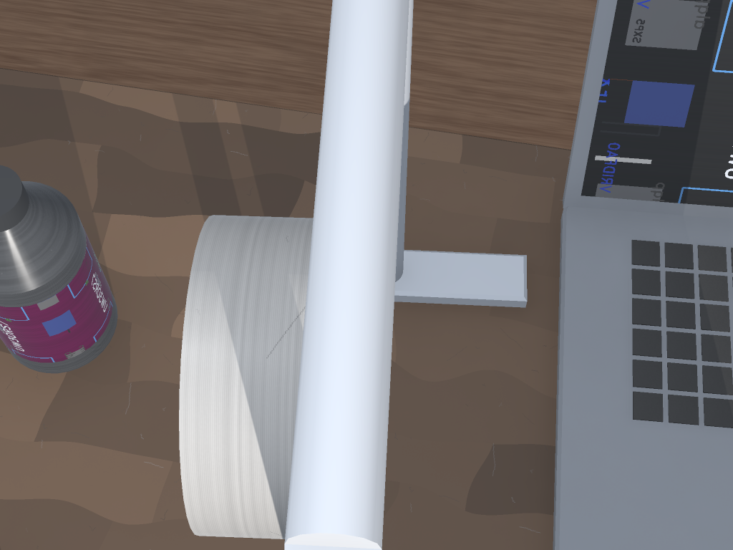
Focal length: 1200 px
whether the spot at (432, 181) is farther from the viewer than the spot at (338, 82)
yep
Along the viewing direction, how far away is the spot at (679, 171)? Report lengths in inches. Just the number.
26.8
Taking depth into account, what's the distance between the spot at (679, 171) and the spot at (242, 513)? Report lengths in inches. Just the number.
16.8
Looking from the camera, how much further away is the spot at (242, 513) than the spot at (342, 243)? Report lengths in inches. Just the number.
3.8
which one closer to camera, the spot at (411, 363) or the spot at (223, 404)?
spot at (223, 404)
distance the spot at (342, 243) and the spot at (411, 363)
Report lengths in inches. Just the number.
17.3
